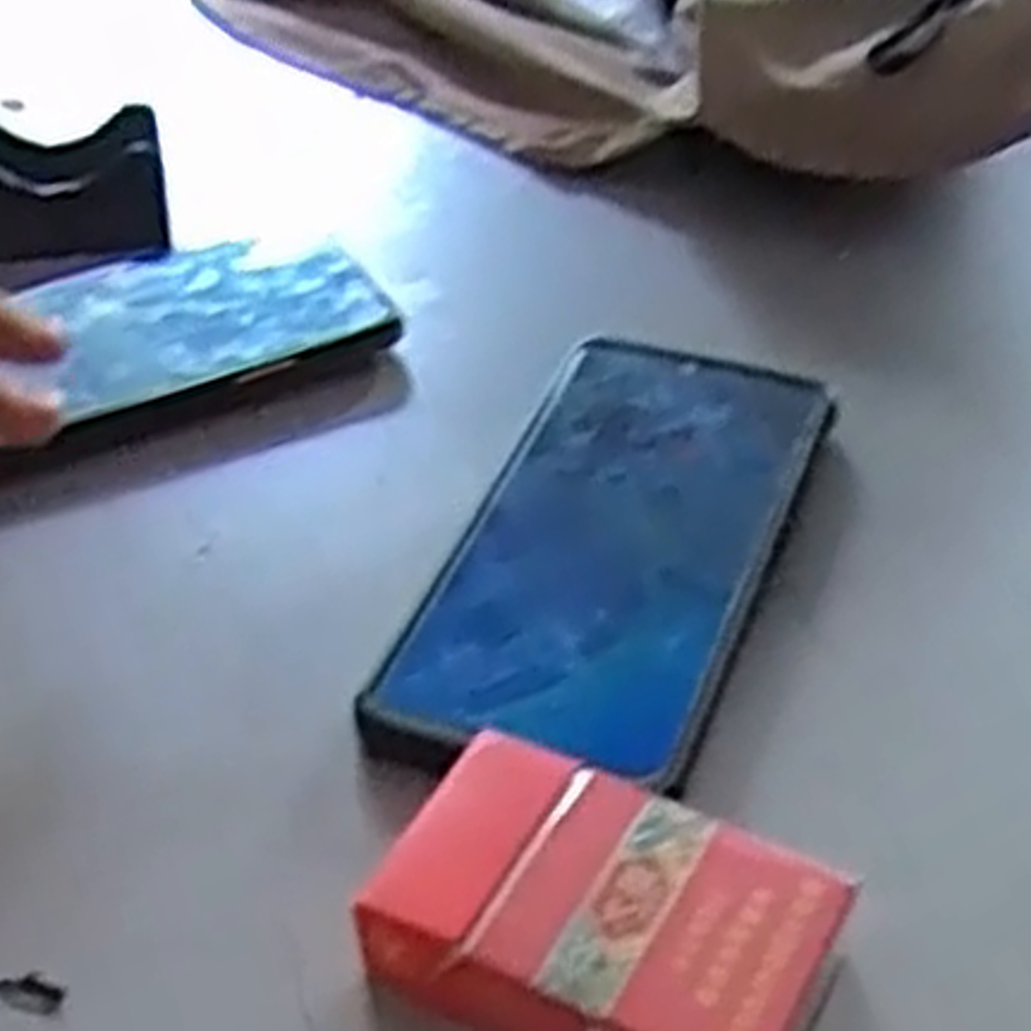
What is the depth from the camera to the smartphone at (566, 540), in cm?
47.2
